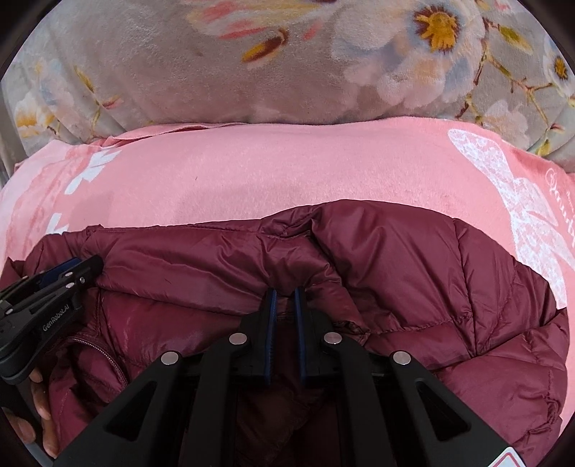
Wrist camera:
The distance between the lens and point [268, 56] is 170 mm.
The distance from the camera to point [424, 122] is 233 mm.
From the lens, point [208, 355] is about 65 mm away.
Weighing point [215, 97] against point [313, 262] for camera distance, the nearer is point [313, 262].
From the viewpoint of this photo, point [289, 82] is 204 mm away.
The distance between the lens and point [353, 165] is 174 mm.
